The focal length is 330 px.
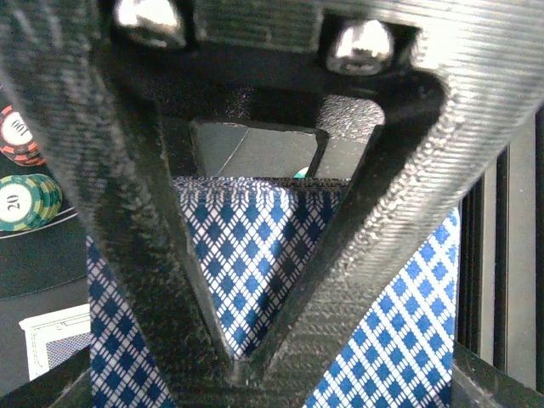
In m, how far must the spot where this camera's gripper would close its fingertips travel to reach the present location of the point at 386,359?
0.035

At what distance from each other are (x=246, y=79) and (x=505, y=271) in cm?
26.4

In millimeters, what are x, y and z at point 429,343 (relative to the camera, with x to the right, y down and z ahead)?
(33, 29, 70)

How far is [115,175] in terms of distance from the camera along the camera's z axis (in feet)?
0.130

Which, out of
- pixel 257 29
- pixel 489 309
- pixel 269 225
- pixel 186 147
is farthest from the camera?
pixel 489 309

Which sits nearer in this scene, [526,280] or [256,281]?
[256,281]

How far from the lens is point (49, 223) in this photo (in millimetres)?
248

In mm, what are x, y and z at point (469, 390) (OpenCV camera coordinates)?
(39, 36, 65)

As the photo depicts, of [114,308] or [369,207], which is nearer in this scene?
[369,207]

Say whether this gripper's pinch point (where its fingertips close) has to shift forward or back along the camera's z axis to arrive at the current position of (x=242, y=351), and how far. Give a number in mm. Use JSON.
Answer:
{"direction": "back", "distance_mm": 30}

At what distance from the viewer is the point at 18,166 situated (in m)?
0.255

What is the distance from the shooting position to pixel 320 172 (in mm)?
91

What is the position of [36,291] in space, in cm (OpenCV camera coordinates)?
(-17.3, 6.2, 24.1)

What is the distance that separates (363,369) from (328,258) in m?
0.034

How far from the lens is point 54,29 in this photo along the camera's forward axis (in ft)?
0.109

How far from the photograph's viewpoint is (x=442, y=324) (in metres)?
0.069

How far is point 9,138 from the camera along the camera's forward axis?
243 millimetres

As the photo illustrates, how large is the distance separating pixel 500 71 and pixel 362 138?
0.171ft

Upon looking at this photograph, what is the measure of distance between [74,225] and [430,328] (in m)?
0.255

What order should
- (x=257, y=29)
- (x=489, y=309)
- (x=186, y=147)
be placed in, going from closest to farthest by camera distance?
(x=257, y=29) < (x=186, y=147) < (x=489, y=309)

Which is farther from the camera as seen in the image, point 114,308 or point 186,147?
point 186,147

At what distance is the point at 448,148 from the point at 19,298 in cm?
29.9

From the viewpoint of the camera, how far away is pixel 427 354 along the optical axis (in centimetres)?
7.0

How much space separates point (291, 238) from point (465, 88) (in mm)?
38

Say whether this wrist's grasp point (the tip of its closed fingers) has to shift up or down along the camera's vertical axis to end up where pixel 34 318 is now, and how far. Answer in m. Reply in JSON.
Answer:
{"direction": "down", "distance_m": 0.042}

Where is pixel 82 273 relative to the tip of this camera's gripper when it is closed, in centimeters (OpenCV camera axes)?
(-14.0, 1.6, 14.7)

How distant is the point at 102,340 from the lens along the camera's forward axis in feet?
0.215
